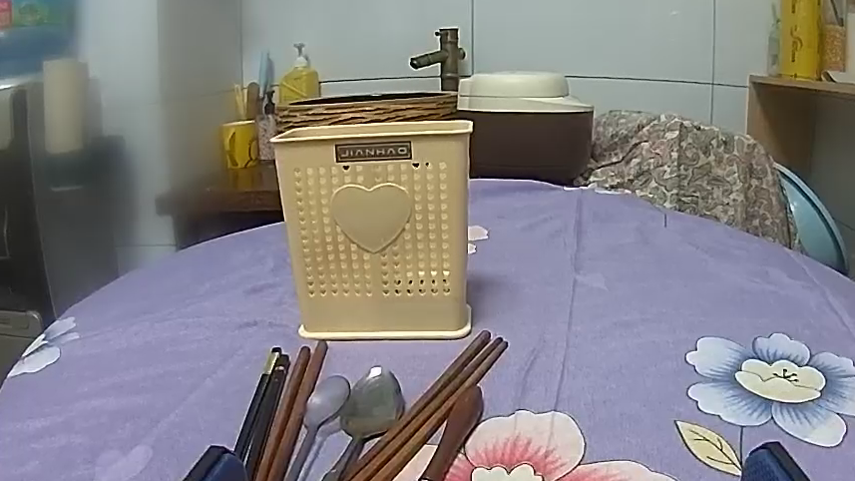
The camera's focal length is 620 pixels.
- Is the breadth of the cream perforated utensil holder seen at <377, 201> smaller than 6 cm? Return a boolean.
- false
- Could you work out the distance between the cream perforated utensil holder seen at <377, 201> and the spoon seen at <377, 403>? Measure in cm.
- 14.5 cm
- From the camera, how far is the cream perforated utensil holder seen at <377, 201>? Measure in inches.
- 16.4 in
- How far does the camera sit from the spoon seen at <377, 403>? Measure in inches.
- 13.6 in
